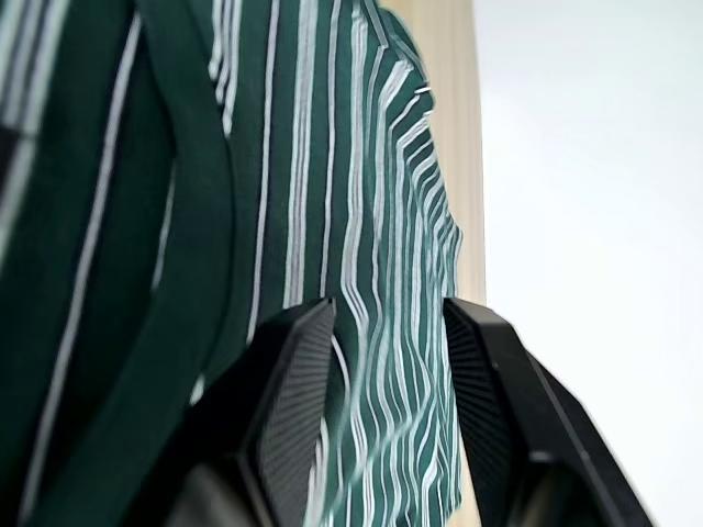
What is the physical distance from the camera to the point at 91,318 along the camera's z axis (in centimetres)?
9.3

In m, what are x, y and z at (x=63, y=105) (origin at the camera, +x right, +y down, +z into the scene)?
(-0.078, -0.048, 0.088)

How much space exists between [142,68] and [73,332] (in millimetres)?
81

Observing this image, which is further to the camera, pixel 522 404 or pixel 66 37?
pixel 66 37

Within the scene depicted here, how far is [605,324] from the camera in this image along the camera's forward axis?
0.54 m

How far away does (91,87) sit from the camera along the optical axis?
0.09 metres

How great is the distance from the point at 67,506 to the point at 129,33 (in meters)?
0.13

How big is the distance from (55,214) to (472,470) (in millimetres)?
120

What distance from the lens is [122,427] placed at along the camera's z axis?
9.5 centimetres

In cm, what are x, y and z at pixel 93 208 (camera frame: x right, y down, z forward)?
(-7.4, -2.2, 9.5)

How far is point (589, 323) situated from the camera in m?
0.56

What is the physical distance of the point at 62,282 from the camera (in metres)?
0.09

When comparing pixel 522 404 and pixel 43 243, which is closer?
pixel 522 404

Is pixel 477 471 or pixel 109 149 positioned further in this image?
pixel 109 149

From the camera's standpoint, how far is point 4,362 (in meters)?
0.08

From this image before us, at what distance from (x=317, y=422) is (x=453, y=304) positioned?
46 millimetres

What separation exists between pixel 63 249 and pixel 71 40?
57mm

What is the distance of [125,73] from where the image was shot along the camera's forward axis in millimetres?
99

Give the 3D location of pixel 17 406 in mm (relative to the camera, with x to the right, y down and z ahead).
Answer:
(-81, 29, 78)

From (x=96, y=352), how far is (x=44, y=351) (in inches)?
0.45

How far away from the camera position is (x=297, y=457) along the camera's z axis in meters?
0.07
